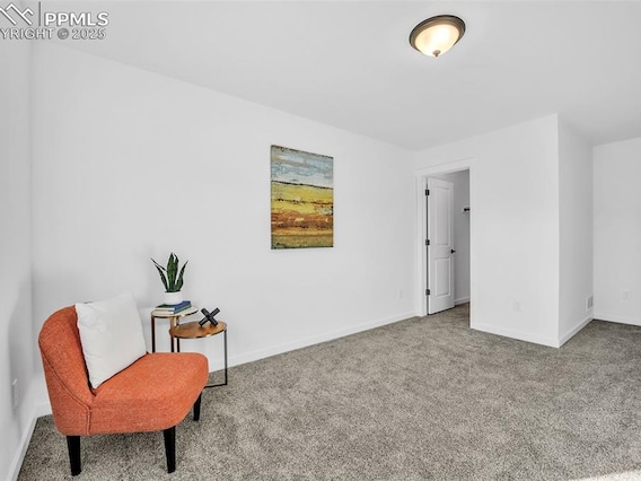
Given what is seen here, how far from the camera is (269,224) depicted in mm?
3100

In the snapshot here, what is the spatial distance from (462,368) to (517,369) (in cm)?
46

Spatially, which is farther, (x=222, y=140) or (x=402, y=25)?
(x=222, y=140)

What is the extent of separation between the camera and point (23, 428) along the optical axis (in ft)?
5.77

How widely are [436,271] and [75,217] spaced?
4.35 m

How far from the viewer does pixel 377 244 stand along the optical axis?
13.5 ft

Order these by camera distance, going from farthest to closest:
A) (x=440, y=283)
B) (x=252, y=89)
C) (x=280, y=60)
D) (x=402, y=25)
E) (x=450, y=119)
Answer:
(x=440, y=283)
(x=450, y=119)
(x=252, y=89)
(x=280, y=60)
(x=402, y=25)

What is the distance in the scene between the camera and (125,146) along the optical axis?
2.39 metres

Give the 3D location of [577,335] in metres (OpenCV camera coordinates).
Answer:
(2.98, 1.10, 3.58)

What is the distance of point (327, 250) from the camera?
3.59 meters

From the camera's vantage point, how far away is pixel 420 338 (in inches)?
141

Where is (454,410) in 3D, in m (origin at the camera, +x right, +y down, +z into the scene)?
(0.89, 1.13, 2.08)

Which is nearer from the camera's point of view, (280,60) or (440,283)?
(280,60)

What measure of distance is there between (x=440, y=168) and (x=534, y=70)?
1.92 m

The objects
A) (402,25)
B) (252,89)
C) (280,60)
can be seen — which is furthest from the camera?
(252,89)

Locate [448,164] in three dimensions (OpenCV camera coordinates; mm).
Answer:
(1720, -1020, 4190)

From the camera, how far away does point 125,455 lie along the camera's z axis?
170cm

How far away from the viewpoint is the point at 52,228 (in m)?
2.14

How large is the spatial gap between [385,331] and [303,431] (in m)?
2.18

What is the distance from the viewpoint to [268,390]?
7.90 feet

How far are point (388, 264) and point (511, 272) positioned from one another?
1441 mm

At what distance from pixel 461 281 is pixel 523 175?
247 cm
